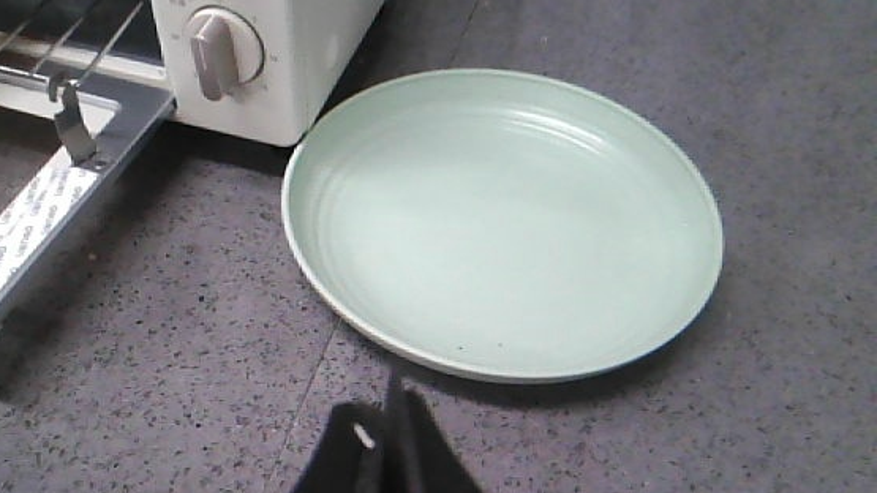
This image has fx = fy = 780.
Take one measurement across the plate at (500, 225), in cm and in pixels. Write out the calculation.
Physical size: about 19.1 cm
Edge pixels: (281, 202), (722, 251)
Size in pixels = sqrt((722 - 281)^2 + (251 - 202)^2) = 444 px
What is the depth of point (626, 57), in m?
0.481
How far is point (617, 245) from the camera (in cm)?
36.5
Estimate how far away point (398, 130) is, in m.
0.409
